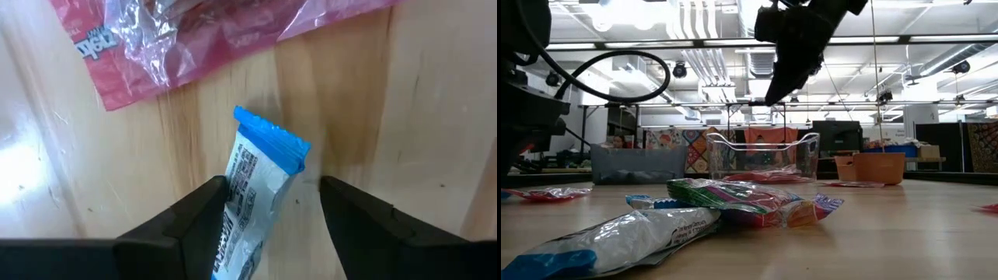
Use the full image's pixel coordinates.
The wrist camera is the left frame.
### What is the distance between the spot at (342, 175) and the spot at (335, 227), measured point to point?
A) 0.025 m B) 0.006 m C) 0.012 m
A

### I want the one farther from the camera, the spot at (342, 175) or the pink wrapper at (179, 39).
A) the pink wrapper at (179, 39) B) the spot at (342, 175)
B

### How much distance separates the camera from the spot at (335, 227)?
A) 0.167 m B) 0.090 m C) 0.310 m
B

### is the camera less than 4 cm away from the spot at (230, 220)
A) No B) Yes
A

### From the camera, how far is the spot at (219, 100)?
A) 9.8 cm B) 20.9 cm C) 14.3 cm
A

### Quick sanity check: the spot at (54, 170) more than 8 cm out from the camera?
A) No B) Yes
B

